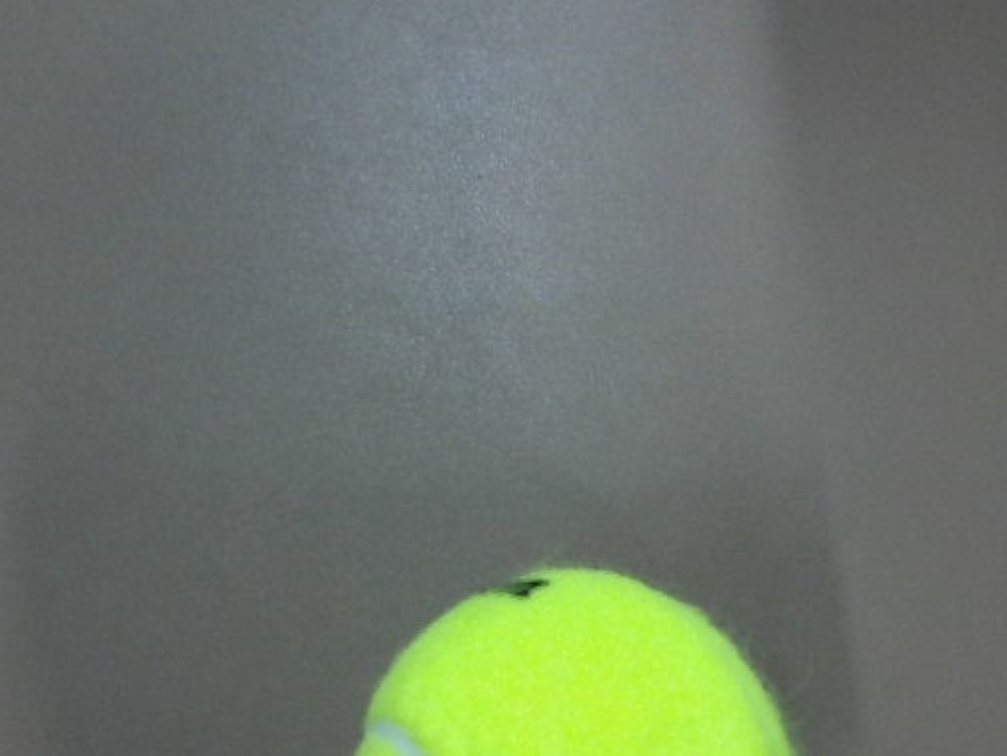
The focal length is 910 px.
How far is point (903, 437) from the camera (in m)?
0.208
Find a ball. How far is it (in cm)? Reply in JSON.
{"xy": [573, 715], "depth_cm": 12.4}
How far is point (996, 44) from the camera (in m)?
0.243
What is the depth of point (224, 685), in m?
0.174
